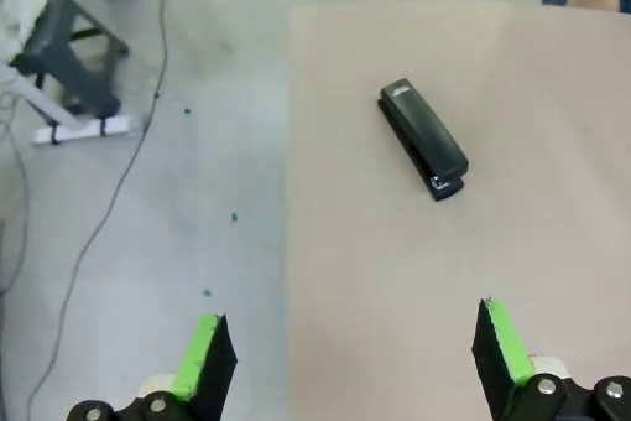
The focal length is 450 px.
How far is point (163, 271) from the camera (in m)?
1.340
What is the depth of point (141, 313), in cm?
130.7
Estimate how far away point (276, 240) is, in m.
1.330
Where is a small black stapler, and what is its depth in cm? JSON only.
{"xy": [433, 150], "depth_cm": 38.5}
